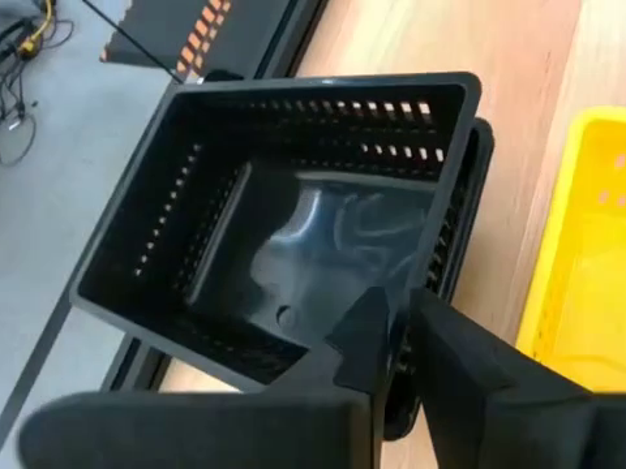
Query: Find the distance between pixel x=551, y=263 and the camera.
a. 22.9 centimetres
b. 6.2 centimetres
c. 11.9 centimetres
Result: c
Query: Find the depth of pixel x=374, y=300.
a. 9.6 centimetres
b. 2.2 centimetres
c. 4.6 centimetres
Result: a
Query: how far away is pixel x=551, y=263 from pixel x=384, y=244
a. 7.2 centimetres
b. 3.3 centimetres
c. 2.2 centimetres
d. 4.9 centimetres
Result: a
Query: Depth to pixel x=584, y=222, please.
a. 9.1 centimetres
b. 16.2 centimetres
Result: b
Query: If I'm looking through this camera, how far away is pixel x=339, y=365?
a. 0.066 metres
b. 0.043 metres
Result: a
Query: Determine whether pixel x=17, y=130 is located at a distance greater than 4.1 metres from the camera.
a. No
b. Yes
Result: a
